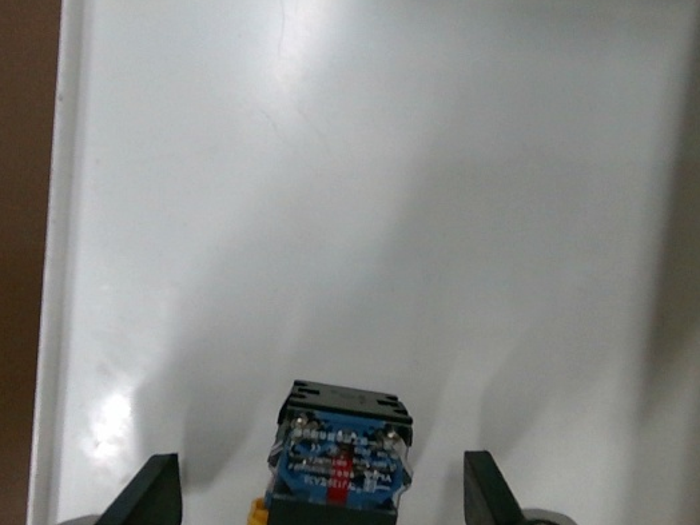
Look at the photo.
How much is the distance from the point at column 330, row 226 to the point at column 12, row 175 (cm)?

About 9.6 cm

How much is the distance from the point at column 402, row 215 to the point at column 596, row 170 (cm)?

About 6.3 cm

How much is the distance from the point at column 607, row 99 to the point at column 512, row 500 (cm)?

About 12.2 cm

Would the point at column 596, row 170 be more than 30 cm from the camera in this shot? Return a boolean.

False

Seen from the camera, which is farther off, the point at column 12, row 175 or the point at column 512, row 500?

The point at column 12, row 175

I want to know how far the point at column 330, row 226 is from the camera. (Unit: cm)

About 15.8 cm

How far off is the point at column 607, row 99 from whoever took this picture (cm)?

About 16.1 cm

